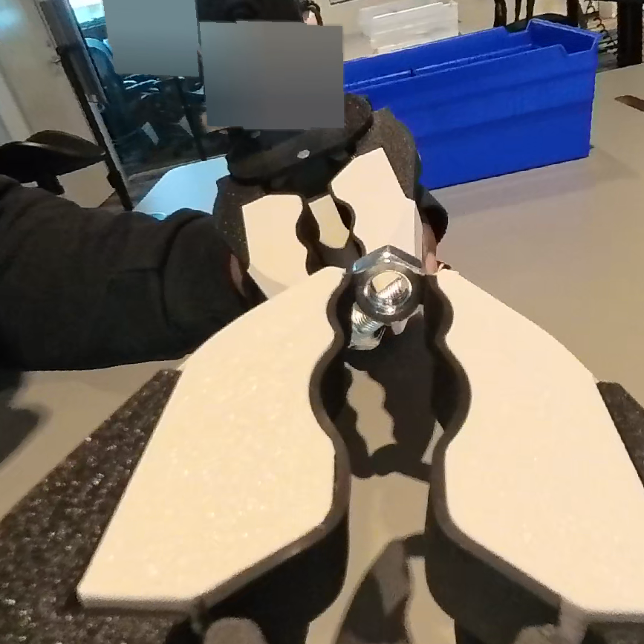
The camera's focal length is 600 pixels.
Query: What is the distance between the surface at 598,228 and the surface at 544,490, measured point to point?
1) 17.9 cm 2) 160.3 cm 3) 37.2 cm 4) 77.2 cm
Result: 3
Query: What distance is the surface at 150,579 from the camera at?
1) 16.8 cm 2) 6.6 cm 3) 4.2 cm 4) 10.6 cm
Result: 2
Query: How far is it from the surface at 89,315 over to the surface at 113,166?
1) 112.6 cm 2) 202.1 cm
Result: 2
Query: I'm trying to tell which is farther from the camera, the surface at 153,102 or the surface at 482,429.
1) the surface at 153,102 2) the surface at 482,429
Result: 1
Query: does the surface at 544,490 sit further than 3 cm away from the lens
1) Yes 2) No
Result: 1
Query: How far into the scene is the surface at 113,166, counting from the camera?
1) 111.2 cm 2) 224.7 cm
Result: 2
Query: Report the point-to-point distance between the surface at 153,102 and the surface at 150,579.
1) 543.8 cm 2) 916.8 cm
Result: 1
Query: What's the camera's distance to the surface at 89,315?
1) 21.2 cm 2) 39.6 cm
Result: 2
